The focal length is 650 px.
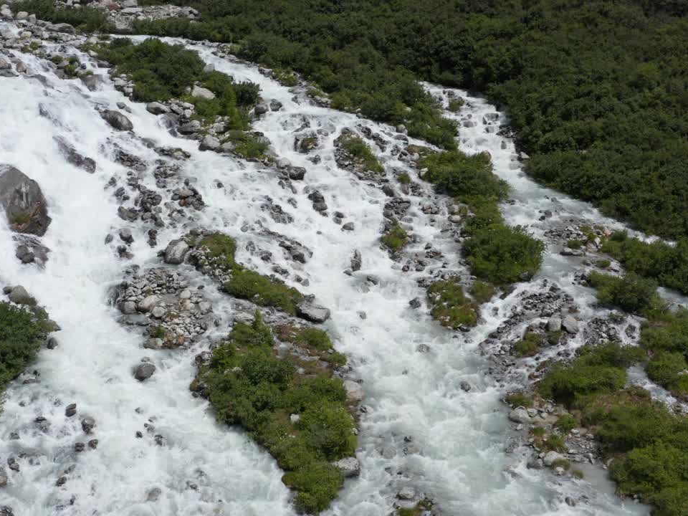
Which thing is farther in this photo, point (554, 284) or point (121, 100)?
point (121, 100)

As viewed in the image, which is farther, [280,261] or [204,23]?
[204,23]

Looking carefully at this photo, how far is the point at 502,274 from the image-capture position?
2713 centimetres

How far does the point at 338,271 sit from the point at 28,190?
43.5ft

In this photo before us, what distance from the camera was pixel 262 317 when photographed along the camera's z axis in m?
23.9

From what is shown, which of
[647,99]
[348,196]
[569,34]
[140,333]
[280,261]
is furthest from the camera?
[569,34]

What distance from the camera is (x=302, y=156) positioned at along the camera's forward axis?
35.3 m

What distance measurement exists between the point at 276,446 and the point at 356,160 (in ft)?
63.6

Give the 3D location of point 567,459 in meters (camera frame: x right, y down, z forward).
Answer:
(6.66, 6.03, 19.52)

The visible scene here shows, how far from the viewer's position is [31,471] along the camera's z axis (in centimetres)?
1778

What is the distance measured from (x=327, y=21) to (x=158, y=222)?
28.9m

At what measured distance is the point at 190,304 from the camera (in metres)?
23.8

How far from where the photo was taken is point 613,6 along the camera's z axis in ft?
173

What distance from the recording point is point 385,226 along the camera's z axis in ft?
101

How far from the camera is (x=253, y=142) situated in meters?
34.2

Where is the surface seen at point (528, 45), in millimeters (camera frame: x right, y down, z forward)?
(13228, -15236, 46855)

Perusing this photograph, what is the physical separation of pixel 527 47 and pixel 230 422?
3704cm

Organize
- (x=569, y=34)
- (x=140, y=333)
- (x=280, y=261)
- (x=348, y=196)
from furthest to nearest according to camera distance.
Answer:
(x=569, y=34) → (x=348, y=196) → (x=280, y=261) → (x=140, y=333)

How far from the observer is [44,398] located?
19851 millimetres

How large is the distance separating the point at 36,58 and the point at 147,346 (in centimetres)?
2379

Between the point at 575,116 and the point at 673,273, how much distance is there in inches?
599

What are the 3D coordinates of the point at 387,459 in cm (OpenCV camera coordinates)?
(129, 598, 1940)
